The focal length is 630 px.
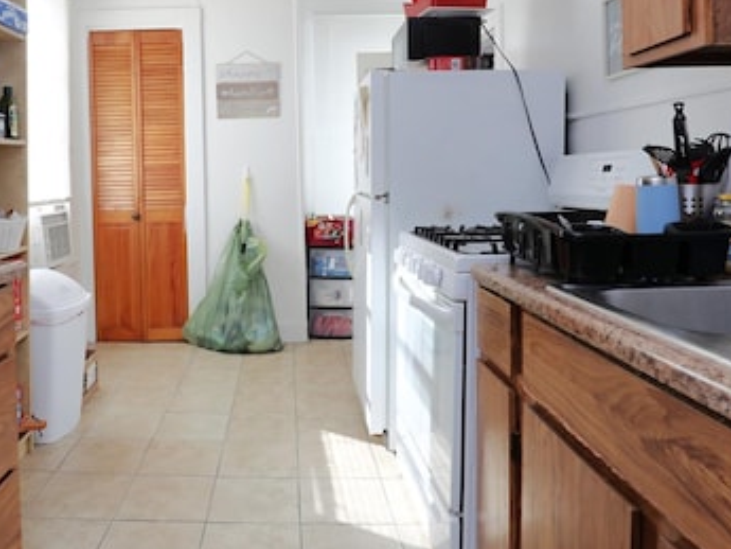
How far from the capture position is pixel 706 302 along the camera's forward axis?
1.33 meters

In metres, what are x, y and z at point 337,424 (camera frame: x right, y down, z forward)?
(-0.14, 0.68, 2.96)

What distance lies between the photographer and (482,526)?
170 cm

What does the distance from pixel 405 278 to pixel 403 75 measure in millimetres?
839

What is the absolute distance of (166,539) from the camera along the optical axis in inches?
78.9

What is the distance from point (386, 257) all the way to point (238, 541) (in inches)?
46.5

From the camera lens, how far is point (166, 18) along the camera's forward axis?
153 inches

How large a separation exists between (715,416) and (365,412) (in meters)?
2.31

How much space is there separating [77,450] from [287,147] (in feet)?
7.64

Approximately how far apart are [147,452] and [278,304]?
1.79 m

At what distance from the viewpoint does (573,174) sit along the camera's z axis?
2.52m

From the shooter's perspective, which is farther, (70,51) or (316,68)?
(316,68)

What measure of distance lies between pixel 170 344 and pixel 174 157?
1.25 meters

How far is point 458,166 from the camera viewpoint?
259 centimetres

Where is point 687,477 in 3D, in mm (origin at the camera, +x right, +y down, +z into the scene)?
(373, 235, 831)

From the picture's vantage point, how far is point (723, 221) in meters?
1.53

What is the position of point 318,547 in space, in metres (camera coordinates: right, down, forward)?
(-0.16, 0.83, 2.02)

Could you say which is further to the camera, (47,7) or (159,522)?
(47,7)

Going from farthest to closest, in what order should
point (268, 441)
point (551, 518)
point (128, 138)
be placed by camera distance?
point (128, 138) → point (268, 441) → point (551, 518)

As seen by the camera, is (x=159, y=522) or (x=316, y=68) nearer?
(x=159, y=522)

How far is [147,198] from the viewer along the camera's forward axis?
13.3 ft

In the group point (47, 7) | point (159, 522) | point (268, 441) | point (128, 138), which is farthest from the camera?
point (128, 138)

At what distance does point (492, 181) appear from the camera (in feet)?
8.63
